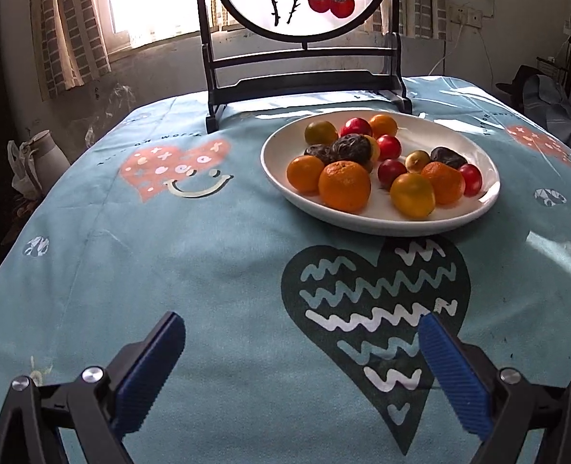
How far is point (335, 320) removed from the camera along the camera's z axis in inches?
7.43

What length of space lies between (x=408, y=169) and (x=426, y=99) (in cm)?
33.9

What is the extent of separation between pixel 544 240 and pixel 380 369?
8.30 inches

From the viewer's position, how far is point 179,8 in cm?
80.6

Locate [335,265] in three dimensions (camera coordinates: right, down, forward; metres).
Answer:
(0.037, 0.025, 0.218)

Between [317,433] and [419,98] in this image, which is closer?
[317,433]

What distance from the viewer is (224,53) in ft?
3.13

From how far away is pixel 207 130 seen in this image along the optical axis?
457mm

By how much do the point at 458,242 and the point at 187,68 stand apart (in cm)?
110.8

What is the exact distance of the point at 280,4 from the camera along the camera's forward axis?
15.62 inches

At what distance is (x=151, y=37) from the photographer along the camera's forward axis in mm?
851

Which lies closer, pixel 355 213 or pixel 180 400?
pixel 180 400

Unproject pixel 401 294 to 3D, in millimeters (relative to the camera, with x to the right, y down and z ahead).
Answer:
(83, 45, 198)

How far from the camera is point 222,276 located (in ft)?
0.73

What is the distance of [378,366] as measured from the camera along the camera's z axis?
16.0 cm

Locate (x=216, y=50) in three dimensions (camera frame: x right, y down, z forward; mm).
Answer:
(-269, -679, 942)

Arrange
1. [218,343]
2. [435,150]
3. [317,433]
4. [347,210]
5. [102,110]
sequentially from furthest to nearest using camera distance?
1. [102,110]
2. [435,150]
3. [347,210]
4. [218,343]
5. [317,433]

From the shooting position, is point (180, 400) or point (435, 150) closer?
point (180, 400)

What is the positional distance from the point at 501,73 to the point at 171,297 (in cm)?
155.2

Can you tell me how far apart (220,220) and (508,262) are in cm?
26.3

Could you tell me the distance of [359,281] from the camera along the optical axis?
0.21 metres

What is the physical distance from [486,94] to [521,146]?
300 millimetres

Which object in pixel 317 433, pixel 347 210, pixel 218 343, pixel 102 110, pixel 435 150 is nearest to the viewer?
pixel 317 433
